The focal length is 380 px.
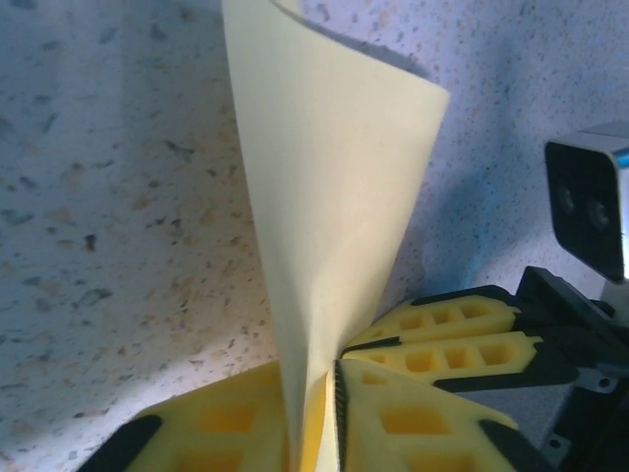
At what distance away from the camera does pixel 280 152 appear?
0.098m

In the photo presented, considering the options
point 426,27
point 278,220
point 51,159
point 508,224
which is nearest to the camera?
point 51,159

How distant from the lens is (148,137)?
0.256 feet

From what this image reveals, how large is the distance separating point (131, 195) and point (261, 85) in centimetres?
3.9

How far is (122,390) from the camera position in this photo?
0.297 feet

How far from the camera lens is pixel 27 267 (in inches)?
2.78

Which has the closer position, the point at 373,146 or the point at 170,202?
the point at 170,202

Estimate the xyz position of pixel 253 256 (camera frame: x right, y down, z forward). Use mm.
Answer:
(-17, 6, 104)

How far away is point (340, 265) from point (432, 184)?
5.6 cm

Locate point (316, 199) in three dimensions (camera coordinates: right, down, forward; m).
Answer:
(0.001, -0.010, 0.110)

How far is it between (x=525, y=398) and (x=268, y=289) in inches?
3.08

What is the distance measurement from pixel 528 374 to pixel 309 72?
103 millimetres

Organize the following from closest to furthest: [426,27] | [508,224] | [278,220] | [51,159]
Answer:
1. [51,159]
2. [278,220]
3. [426,27]
4. [508,224]

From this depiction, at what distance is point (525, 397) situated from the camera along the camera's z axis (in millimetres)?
106

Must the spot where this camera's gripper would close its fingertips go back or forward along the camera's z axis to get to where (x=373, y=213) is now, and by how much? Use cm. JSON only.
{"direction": "forward", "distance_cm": 3.7}

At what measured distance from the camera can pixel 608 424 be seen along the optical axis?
114 millimetres

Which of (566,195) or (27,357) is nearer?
(27,357)

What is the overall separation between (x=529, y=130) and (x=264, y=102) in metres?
0.162

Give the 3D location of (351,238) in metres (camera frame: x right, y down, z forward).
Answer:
(0.012, 0.001, 0.125)

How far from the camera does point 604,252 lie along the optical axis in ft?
0.395

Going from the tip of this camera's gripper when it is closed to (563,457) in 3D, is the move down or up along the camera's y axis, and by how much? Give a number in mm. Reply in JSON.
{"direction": "down", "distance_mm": 37}

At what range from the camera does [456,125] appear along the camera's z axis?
15.1 centimetres

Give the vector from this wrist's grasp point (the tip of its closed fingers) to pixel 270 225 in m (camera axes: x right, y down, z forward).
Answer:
(-0.013, -0.037, 0.009)

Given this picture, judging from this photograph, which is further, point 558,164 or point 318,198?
point 558,164

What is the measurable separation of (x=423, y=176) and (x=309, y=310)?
0.069m

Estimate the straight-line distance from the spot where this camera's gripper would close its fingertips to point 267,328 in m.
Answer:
0.028

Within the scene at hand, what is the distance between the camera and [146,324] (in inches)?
3.53
